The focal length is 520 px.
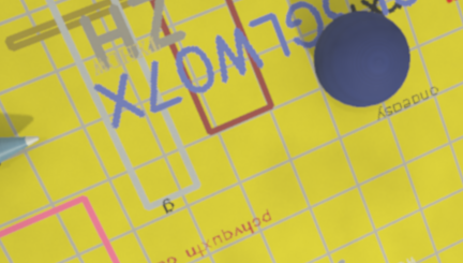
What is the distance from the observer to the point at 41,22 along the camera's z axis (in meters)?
0.233

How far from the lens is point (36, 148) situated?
9.58 inches

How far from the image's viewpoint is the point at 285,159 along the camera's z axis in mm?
256

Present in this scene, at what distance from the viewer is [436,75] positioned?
255 mm

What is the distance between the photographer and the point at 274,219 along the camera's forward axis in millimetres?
261

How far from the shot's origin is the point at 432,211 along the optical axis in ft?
0.883

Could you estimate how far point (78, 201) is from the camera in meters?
0.250

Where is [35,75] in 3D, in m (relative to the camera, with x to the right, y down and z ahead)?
(-0.084, -0.025, 0.237)

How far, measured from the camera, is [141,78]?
0.792 feet

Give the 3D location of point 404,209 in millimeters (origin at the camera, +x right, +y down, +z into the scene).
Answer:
(90, 41, 267)

